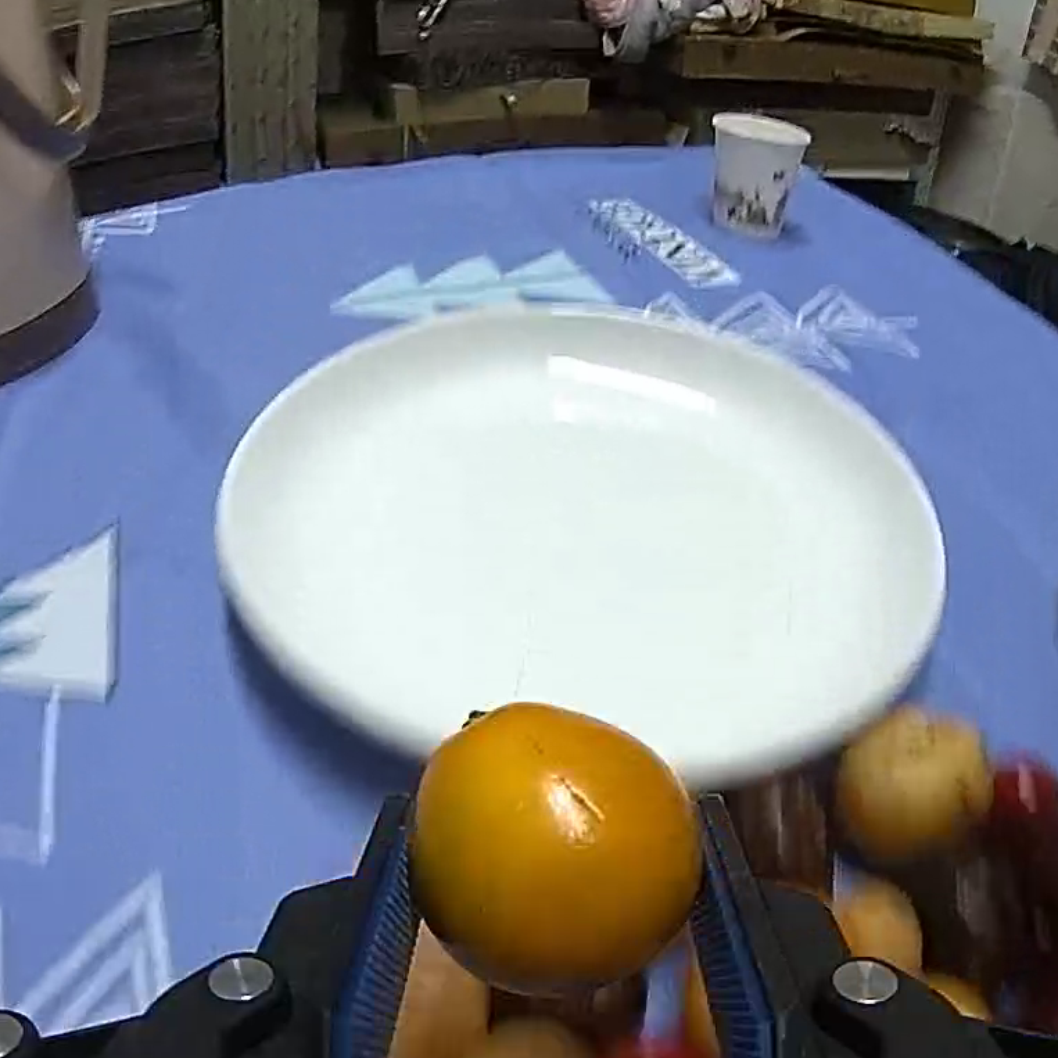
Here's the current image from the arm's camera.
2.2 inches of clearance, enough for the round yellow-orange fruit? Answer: Yes
